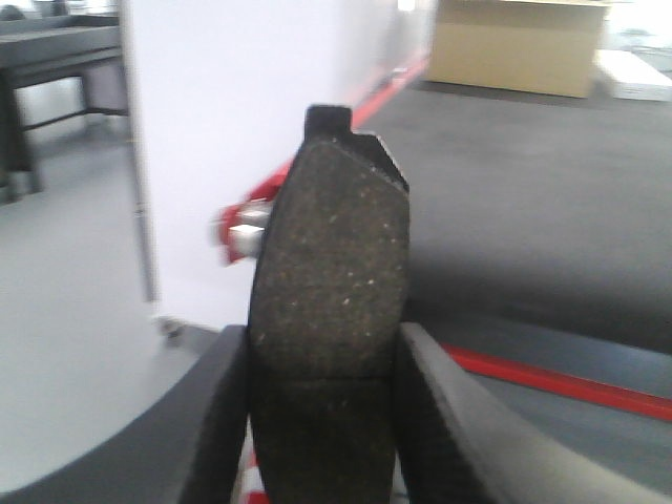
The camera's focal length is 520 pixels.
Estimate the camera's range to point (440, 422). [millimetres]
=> Point (440, 422) sits about 87 millimeters away.
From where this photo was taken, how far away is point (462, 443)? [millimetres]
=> That's 76 millimeters.
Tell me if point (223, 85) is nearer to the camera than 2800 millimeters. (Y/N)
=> Y
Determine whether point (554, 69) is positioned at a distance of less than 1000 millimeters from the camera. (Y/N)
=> N
